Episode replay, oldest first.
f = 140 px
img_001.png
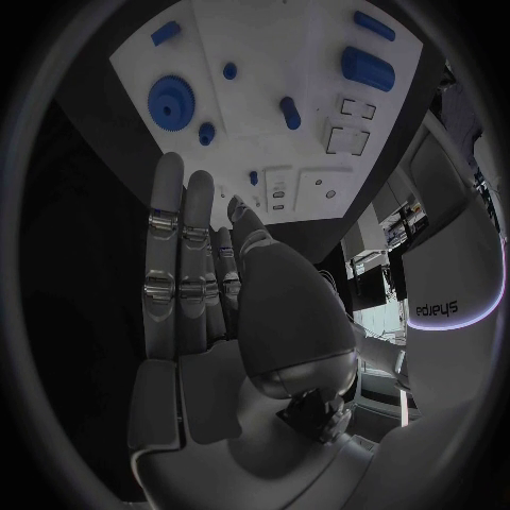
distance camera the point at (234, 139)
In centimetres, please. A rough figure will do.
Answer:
19 cm
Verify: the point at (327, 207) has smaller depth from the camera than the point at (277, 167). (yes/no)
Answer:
No
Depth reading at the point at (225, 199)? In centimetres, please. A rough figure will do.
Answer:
30 cm
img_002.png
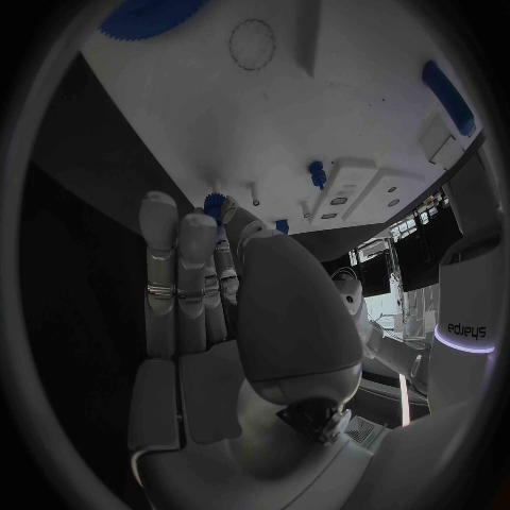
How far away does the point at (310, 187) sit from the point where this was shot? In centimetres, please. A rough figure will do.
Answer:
15 cm
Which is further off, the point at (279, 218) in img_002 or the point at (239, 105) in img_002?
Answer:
The point at (279, 218) in img_002
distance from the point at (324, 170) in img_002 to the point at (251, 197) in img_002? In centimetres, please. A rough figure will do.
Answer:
8 cm
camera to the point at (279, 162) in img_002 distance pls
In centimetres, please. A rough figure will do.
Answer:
12 cm
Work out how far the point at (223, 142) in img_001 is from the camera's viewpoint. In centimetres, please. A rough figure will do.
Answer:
19 cm
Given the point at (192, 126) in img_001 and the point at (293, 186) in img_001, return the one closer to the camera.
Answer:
The point at (192, 126) in img_001
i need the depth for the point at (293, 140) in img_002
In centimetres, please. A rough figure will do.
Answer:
10 cm
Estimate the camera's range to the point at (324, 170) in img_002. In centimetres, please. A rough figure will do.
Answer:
13 cm
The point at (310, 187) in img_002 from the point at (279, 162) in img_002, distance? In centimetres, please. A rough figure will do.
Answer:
6 cm
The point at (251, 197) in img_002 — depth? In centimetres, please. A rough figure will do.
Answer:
16 cm
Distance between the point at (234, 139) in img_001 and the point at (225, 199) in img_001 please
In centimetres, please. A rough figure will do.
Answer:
12 cm
